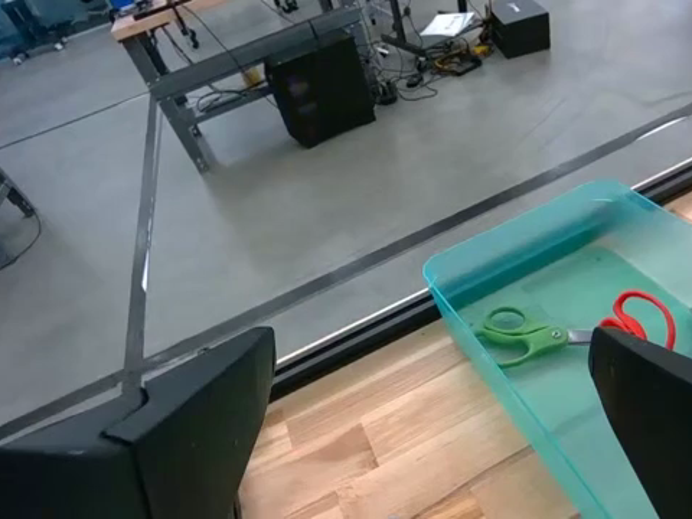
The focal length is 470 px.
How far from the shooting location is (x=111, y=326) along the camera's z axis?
2.040m

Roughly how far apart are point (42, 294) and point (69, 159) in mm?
1709

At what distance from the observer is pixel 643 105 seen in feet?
6.861

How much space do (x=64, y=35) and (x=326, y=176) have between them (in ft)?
16.809

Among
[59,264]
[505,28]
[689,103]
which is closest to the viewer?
[689,103]

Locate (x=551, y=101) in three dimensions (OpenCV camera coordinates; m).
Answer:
(1.090, -0.838, 2.381)

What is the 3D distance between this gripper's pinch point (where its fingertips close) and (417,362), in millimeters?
284

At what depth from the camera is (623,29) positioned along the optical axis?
9.007 ft

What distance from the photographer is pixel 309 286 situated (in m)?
1.864

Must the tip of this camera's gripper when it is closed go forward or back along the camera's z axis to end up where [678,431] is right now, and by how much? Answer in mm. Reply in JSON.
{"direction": "back", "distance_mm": 35}

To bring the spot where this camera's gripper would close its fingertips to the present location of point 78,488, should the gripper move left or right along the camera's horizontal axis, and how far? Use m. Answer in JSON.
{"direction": "left", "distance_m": 0.050}

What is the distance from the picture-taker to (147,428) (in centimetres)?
6.4

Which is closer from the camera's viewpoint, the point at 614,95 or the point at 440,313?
the point at 440,313

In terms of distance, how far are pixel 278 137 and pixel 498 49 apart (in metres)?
1.571

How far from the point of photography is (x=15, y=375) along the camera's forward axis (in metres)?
1.991

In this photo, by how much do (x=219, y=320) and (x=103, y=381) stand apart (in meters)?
0.459

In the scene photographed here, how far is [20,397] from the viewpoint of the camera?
1.878 meters

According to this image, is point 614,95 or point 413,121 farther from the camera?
point 413,121

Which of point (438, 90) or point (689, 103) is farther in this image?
point (438, 90)

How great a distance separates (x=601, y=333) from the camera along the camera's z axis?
0.098 metres

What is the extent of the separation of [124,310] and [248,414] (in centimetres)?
220.6

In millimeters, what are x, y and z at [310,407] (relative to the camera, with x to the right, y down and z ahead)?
(-28, 120, 383)

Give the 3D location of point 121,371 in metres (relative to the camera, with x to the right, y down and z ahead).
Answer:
(-0.825, 0.415, 1.810)

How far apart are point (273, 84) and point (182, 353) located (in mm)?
1513

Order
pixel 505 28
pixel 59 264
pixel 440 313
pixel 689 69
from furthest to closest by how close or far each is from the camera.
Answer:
1. pixel 505 28
2. pixel 59 264
3. pixel 689 69
4. pixel 440 313

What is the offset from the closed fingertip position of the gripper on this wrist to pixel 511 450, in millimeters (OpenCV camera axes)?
(91, 109, 196)

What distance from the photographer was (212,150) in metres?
3.098
